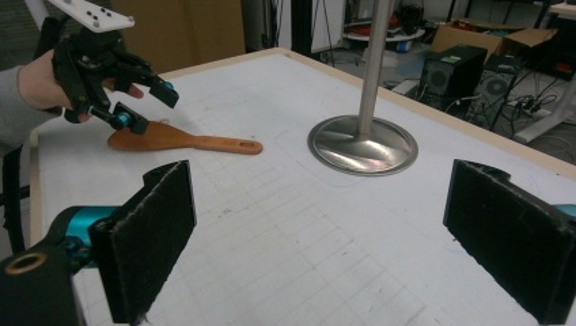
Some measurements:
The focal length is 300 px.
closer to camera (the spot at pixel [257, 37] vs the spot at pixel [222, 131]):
The spot at pixel [222, 131].
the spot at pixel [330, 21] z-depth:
86.2 in.
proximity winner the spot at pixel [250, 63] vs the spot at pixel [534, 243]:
The spot at pixel [534, 243].
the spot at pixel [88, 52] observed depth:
13.3 in.
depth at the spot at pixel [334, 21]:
86.9 in.
